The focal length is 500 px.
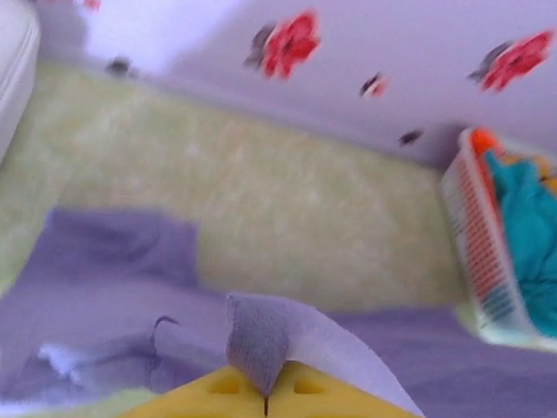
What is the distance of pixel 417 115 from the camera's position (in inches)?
32.17

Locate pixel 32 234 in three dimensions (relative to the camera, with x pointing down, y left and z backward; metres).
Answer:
(0.027, 0.255, -0.511)

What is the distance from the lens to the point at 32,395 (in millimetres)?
415

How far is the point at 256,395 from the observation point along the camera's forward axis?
3.02 inches

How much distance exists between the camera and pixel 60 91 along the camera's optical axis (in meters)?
0.614

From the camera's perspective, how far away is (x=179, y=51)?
67.6 centimetres

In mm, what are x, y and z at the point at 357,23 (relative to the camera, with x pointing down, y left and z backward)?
(-244, -103, -659)

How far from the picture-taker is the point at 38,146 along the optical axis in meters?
0.563

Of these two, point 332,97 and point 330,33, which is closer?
point 330,33

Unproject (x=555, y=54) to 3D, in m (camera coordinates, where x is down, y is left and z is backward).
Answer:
(-0.223, -0.399, -0.729)

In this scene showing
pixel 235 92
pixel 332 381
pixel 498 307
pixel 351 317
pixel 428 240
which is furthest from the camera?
pixel 428 240

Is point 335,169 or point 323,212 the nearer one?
point 323,212

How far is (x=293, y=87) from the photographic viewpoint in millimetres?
746

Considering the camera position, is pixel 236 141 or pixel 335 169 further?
pixel 335 169

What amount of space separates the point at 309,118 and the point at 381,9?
0.669ft

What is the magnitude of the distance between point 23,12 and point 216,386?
0.578 m

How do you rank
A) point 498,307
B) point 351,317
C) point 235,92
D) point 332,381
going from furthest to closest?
point 235,92 > point 498,307 > point 351,317 > point 332,381

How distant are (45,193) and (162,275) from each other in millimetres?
158

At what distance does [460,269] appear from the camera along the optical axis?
780 mm

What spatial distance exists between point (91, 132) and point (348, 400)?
1.950 ft

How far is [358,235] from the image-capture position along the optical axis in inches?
28.53

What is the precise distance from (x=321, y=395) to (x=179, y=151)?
0.600m

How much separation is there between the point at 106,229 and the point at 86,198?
0.166 feet
